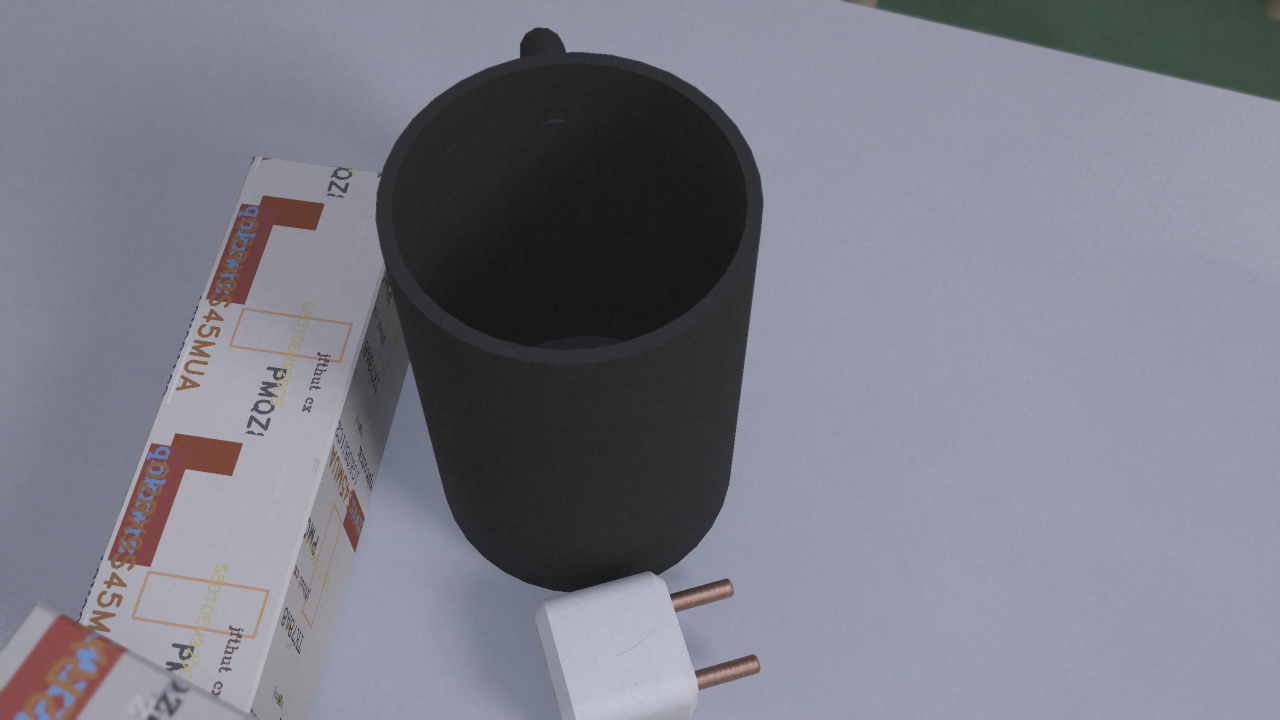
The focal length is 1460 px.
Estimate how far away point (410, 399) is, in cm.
37.6
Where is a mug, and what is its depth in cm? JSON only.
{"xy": [567, 260], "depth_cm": 35.1}
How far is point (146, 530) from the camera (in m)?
0.31
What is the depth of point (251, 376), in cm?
32.8
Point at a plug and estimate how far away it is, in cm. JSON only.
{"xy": [628, 650], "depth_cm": 31.9}
